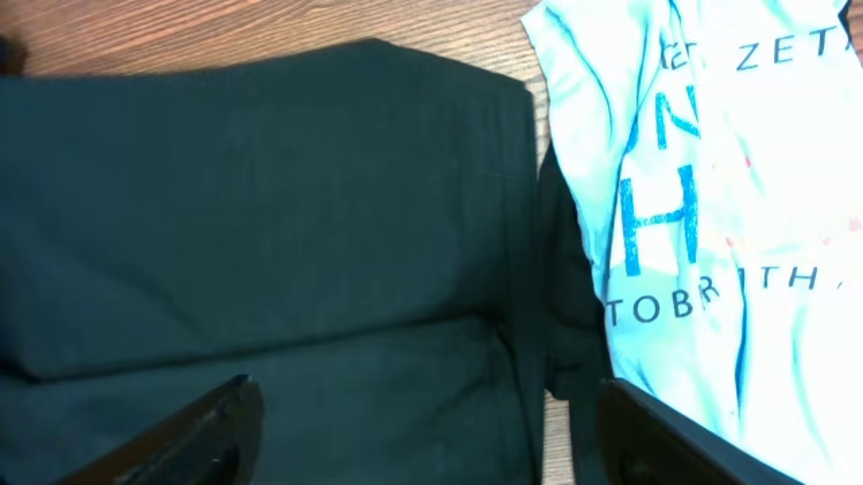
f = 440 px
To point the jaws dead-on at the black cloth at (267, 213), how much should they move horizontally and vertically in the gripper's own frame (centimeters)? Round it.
12 left, then 4 down
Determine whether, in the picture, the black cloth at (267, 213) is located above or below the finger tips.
above
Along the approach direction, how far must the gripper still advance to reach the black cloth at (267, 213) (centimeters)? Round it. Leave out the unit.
22
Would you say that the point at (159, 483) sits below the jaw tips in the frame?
yes
